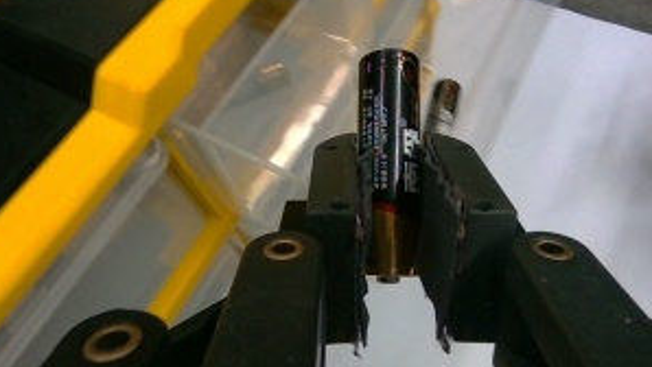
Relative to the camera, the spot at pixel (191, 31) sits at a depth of 5.4 inches.
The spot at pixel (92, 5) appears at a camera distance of 5.6 inches.
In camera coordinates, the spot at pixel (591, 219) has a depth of 16.4 inches.
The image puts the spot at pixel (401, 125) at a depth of 4.2 inches.
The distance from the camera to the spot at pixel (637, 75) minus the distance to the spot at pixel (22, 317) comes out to 13.7 inches.
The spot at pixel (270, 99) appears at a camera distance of 7.1 inches.
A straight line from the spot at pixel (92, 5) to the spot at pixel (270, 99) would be 2.6 inches long.
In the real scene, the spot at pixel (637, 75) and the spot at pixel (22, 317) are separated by 21.9 inches, point to point.
